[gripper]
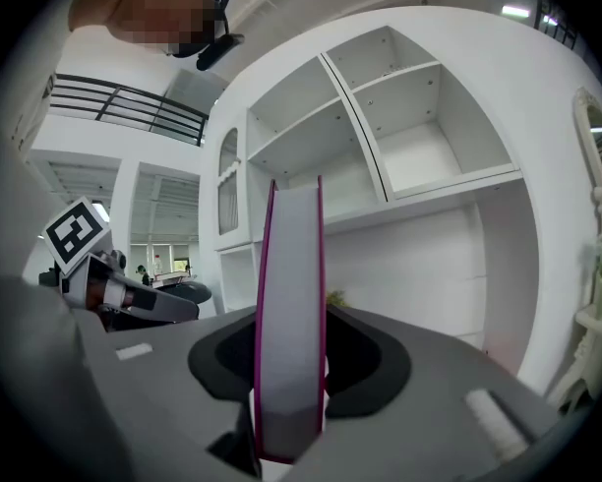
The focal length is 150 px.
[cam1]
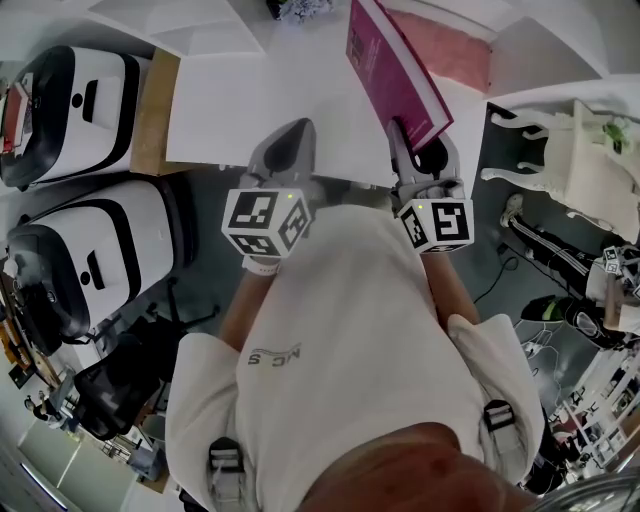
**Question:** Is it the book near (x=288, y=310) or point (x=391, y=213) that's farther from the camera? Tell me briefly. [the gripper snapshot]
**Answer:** Point (x=391, y=213), by depth.

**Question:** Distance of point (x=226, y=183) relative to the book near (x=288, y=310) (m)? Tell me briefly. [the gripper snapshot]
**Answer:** Looks like 0.672 meters.

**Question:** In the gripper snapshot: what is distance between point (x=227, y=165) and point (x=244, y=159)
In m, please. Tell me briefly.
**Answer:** 0.159 meters

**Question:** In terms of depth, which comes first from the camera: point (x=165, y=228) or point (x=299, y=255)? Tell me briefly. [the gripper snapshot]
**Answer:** Going with point (x=299, y=255).

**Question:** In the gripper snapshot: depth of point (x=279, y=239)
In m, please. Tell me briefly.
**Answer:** Around 0.090 meters.

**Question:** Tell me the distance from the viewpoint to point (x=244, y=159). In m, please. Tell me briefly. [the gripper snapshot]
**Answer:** Somewhere near 0.505 meters.

